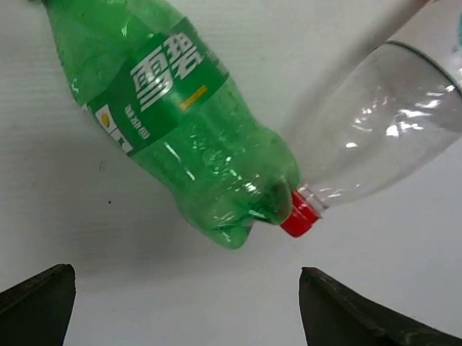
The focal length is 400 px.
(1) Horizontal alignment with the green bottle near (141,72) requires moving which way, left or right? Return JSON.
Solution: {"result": "left"}
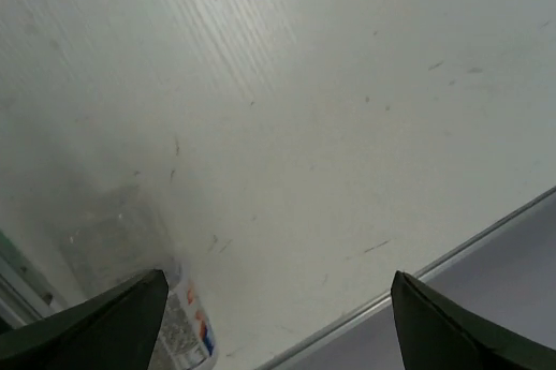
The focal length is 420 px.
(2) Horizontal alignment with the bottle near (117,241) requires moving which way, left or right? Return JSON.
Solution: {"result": "left"}
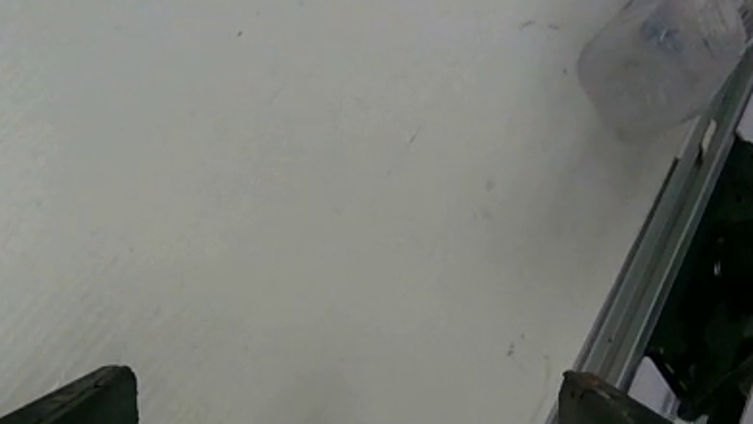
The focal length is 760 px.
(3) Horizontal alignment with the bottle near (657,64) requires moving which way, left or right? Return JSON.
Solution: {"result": "right"}
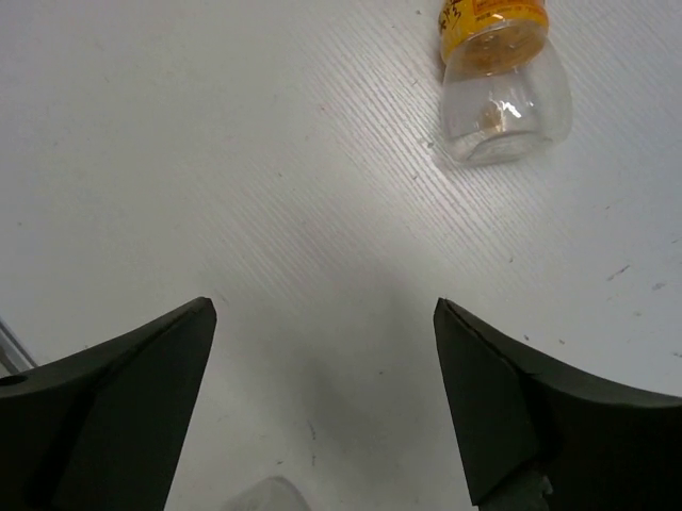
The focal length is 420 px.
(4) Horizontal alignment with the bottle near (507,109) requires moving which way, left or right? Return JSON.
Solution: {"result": "right"}
